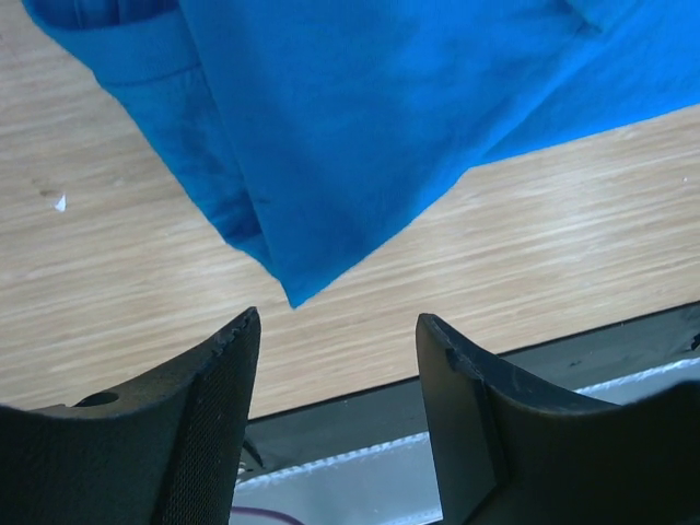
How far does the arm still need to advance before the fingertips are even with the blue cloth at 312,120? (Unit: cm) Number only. 4.3
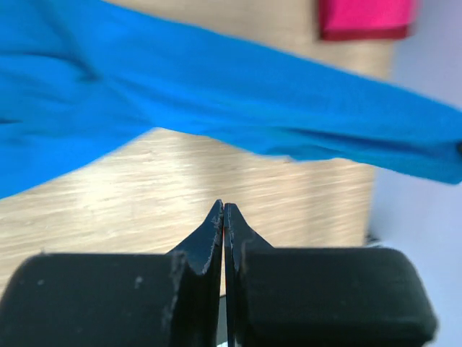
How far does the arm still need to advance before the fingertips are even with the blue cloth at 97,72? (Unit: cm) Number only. 21.8
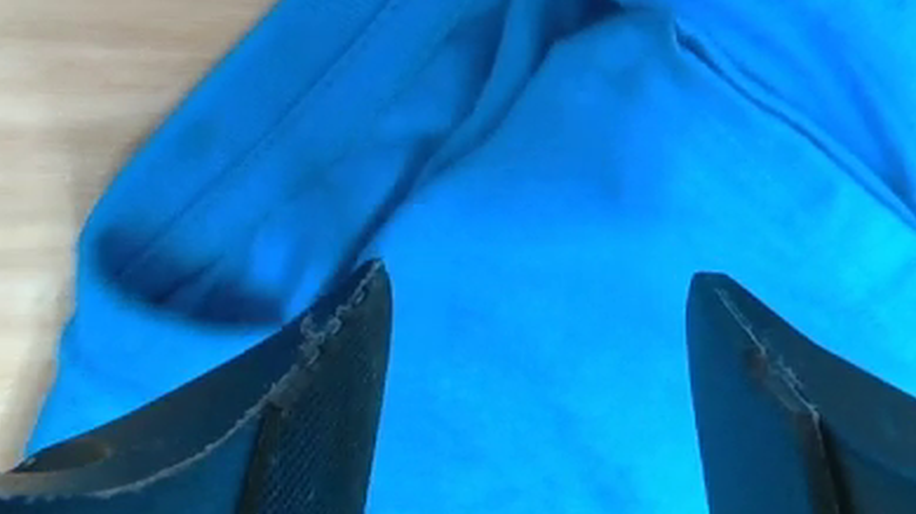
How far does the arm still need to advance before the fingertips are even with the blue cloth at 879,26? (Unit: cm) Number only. 4.6
